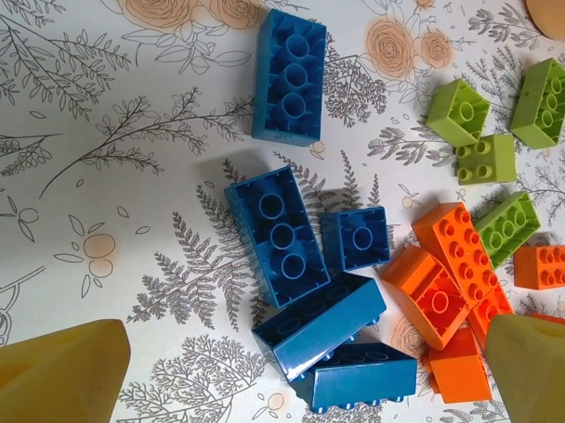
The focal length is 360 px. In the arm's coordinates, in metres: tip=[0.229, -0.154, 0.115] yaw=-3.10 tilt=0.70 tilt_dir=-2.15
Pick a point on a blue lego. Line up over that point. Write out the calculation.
Blue lego: pixel (290, 61)
Going straight down, the gripper lands at: (218, 287)
Offset right in the image ≈ 0.031 m
Offset up in the image ≈ 0.117 m
Image right, in the arm's axes = (cos(yaw), sin(yaw)) = (cos(-3.10), sin(-3.10)) = (-0.999, -0.042)
Image up, in the arm's axes = (-sin(yaw), cos(yaw)) = (0.042, -0.999)
Move = offset right × image right + offset up × image up = 0.031 × (-0.999, -0.042) + 0.117 × (0.042, -0.999) = (-0.026, -0.118) m
Goal = tip + move = (0.229, -0.154) + (-0.026, -0.118) = (0.203, -0.272) m
Distance to move = √((-0.026)² + (-0.118)²) = 0.121 m
Already lined up (within 0.02 m)? 0.121 ≥ 0.02, so no
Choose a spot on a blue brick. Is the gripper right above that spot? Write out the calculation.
Blue brick: pixel (356, 244)
Going straight down, the gripper lands at: (218, 287)
Offset right in the image ≈ 0.073 m
Offset up in the image ≈ 0.021 m
Image right, in the arm's axes = (cos(yaw), sin(yaw)) = (cos(-3.10), sin(-3.10)) = (-0.999, -0.042)
Image up, in the arm's axes = (-sin(yaw), cos(yaw)) = (0.042, -0.999)
Move = offset right × image right + offset up × image up = 0.073 × (-0.999, -0.042) + 0.021 × (0.042, -0.999) = (-0.072, -0.024) m
Goal = tip + move = (0.229, -0.154) + (-0.072, -0.024) = (0.157, -0.178) m
Distance to move = √((-0.072)² + (-0.024)²) = 0.076 m
Lined up (within 0.02 m)? 0.076 ≥ 0.02, so no
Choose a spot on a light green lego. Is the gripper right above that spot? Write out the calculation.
Light green lego: pixel (537, 121)
Going straight down, the gripper lands at: (218, 287)
Offset right in the image ≈ 0.239 m
Offset up in the image ≈ 0.112 m
Image right, in the arm's axes = (cos(yaw), sin(yaw)) = (cos(-3.10), sin(-3.10)) = (-0.999, -0.042)
Image up, in the arm's axes = (-sin(yaw), cos(yaw)) = (0.042, -0.999)
Move = offset right × image right + offset up × image up = 0.239 × (-0.999, -0.042) + 0.112 × (0.042, -0.999) = (-0.234, -0.122) m
Goal = tip + move = (0.229, -0.154) + (-0.234, -0.122) = (-0.005, -0.276) m
Distance to move = √((-0.234)² + (-0.122)²) = 0.264 m
Lined up (within 0.02 m)? 0.264 ≥ 0.02, so no
